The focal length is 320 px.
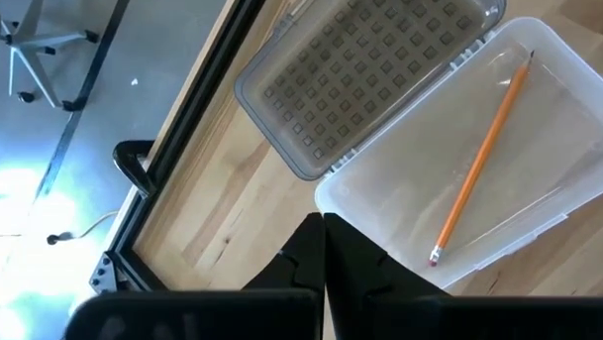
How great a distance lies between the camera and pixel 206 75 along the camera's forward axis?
36.4 centimetres

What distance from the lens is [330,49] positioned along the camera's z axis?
31.9cm

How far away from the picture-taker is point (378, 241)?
0.313 meters

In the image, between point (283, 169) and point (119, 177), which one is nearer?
point (283, 169)

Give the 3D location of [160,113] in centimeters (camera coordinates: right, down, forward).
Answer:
(-65.7, -26.3, 148.9)

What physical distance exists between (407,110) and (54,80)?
2148 millimetres

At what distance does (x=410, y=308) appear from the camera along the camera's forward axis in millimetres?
45

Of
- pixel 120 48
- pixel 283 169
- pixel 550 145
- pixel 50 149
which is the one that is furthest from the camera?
pixel 50 149

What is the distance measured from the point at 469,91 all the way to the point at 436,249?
0.465 ft

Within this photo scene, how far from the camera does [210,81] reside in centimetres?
36.6

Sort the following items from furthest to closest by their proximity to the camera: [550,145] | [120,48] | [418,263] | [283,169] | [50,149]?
[50,149]
[120,48]
[283,169]
[418,263]
[550,145]

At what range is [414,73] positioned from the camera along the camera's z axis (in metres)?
0.291

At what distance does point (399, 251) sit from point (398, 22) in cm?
21.3

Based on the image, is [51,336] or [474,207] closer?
[474,207]

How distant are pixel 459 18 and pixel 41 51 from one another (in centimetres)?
220.2

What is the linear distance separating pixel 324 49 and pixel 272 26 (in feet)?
0.219

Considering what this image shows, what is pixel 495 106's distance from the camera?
0.886 ft

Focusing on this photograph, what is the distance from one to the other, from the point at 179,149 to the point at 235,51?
13.8cm

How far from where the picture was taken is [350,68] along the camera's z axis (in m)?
0.313

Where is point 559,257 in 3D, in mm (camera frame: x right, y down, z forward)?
(210, 71, 259)

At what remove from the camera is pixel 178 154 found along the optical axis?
1.314 ft

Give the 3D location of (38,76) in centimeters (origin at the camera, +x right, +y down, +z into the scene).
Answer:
(-135.8, -48.0, 162.9)

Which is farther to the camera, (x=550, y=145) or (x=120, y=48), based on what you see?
(x=120, y=48)
